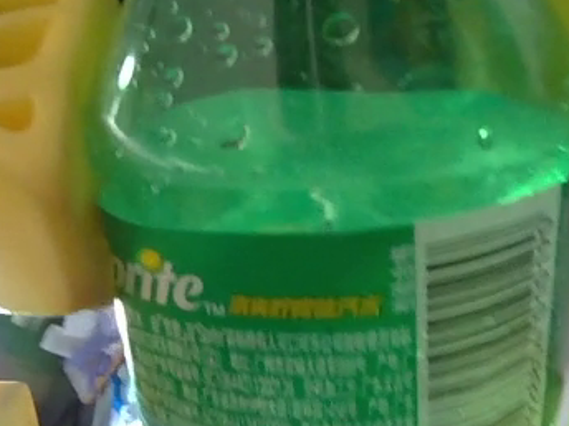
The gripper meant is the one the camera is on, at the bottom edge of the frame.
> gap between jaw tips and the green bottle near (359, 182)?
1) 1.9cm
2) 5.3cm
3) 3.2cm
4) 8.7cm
2) 5.3cm
